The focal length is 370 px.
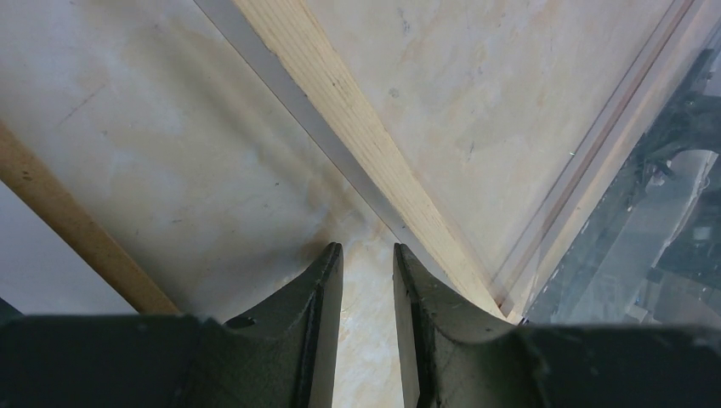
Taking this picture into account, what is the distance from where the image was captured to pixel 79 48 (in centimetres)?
8.0

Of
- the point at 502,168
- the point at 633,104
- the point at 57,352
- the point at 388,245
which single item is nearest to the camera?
the point at 57,352

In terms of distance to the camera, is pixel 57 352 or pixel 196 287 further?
pixel 196 287

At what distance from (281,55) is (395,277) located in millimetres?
79

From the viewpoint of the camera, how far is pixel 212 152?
0.107 meters

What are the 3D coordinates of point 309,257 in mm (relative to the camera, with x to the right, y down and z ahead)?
(-22, 21, 146)

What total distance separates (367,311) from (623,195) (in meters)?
0.405

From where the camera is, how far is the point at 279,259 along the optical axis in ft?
0.446

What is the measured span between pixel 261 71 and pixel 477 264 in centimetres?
19.4

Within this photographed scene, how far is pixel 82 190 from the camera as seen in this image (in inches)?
3.51

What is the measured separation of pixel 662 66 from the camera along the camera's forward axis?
0.327m

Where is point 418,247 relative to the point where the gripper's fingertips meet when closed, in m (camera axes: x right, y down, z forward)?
(0.024, 0.000, 0.017)

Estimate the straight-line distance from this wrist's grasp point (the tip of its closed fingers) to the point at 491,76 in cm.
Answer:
11.2

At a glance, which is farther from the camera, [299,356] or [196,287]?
[196,287]

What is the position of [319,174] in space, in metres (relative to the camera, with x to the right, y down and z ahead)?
(-0.017, -0.011, 0.135)

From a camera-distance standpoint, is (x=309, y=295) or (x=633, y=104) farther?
(x=633, y=104)

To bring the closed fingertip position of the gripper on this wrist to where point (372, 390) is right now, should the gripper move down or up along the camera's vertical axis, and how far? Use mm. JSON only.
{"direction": "down", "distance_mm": 89}

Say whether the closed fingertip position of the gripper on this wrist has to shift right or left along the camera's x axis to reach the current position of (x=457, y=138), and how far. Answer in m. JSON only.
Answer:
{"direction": "right", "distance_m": 0.045}

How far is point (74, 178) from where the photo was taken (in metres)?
0.087

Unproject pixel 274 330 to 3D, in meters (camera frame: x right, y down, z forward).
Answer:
(-0.017, 0.023, 0.066)

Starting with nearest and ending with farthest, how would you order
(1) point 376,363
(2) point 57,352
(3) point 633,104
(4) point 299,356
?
1. (2) point 57,352
2. (4) point 299,356
3. (1) point 376,363
4. (3) point 633,104

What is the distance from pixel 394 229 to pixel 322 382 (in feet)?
0.279

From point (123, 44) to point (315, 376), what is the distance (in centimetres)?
8.7

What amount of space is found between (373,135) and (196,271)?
0.233 feet

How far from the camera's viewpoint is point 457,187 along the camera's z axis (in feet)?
0.653

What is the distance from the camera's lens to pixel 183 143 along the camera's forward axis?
10.1cm

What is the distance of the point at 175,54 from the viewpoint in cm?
9.3
